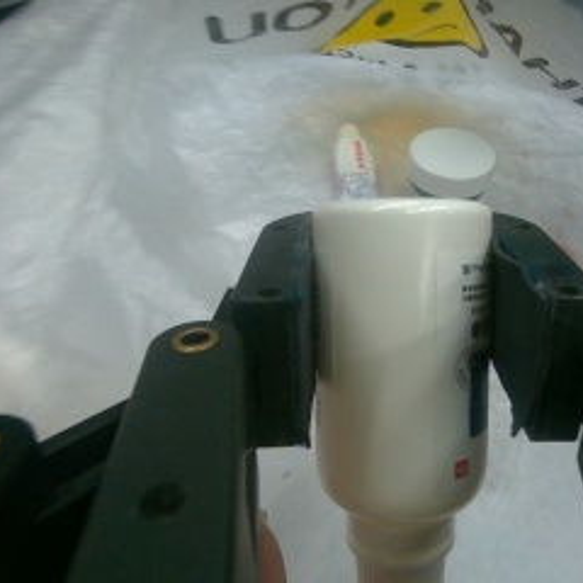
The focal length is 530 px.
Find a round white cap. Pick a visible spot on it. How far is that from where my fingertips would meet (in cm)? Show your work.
Where the fingertips would meet: at (393, 269), depth ≈ 10.8 cm
Round white cap: at (453, 154), depth ≈ 24.4 cm
Ahead = object depth - fingertip depth = 24.4 - 10.8 = 13.6 cm
Right of the fingertips ≈ 3.4 cm
Down from the fingertips ≈ -5.9 cm
Total distance = √(ahead² + right² + down²) = √(13.6² + 3.4² + (-5.9)²) = 15.2 cm
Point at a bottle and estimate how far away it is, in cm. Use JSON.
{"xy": [399, 246], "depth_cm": 8.7}
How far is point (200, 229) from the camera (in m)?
0.271
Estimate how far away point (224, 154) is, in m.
0.312
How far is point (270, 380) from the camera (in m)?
0.081
